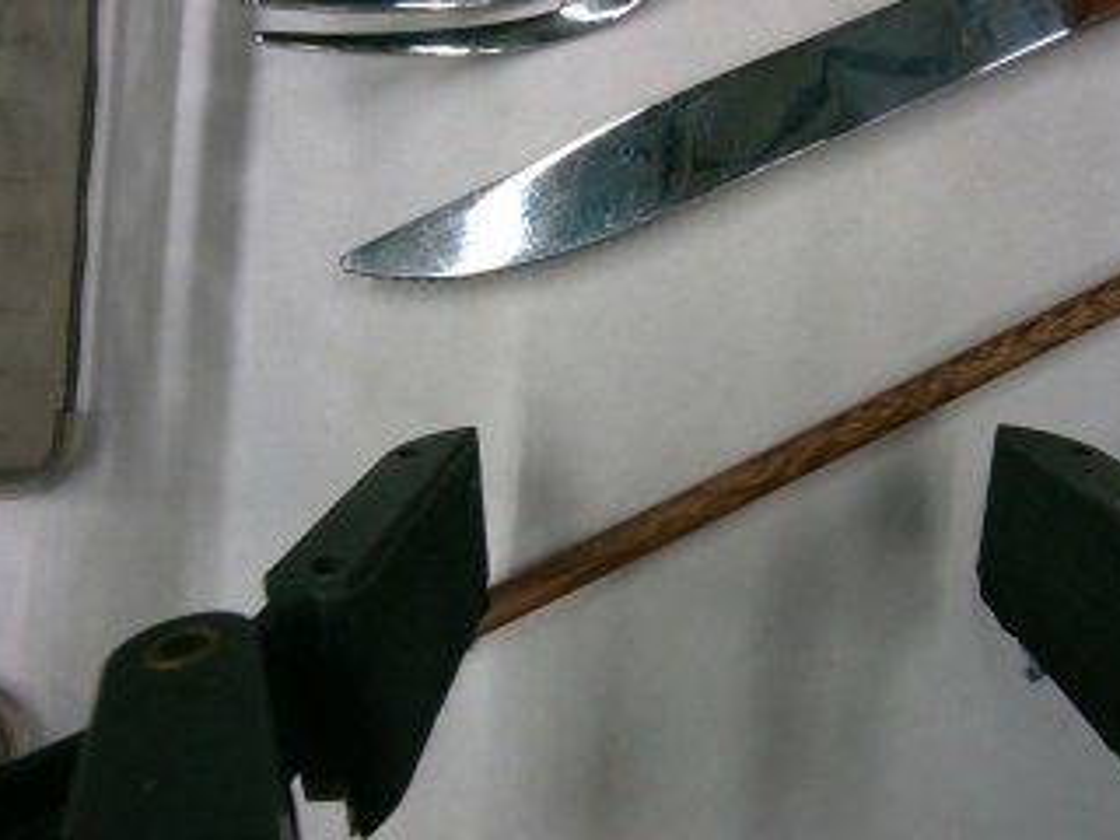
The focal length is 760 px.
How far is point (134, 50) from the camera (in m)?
0.12
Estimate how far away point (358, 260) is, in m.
0.11
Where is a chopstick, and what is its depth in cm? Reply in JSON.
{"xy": [918, 393], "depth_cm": 11.2}
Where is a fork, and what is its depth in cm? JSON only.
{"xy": [456, 43], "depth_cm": 11.4}
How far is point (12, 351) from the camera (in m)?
0.11
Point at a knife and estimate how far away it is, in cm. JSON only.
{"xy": [890, 61], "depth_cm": 10.8}
